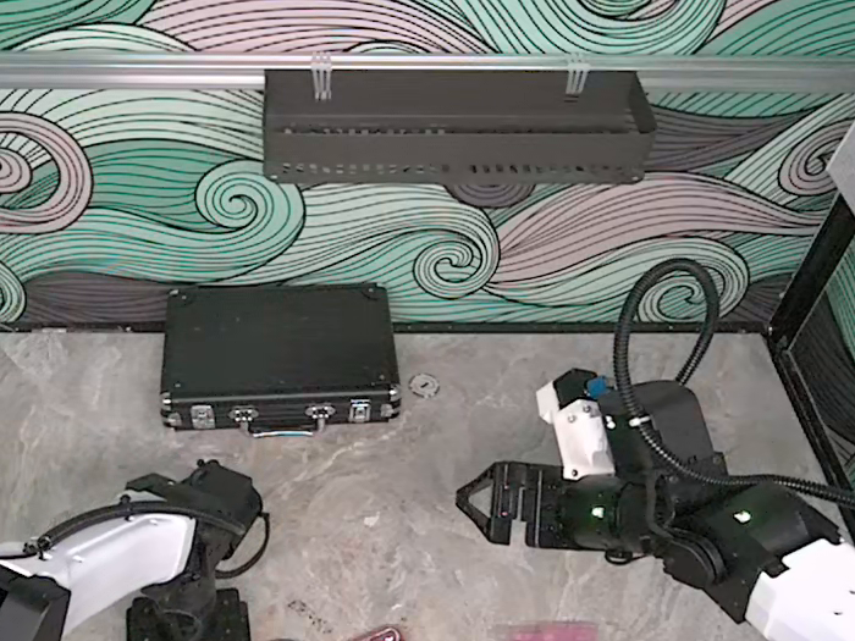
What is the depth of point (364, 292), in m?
1.204
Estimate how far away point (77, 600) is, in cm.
54.7
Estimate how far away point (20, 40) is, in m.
0.970
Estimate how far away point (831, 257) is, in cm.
115.9
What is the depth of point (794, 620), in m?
0.522
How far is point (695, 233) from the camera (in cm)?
117.1
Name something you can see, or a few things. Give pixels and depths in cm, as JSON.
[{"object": "black hard carrying case", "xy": [296, 363], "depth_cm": 113.1}]
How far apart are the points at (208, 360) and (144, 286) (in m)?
0.169
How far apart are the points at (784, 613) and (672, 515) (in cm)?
9.4
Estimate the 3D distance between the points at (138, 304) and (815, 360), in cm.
93.2
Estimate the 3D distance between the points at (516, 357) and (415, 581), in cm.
38.0
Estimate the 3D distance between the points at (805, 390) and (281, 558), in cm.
77.8
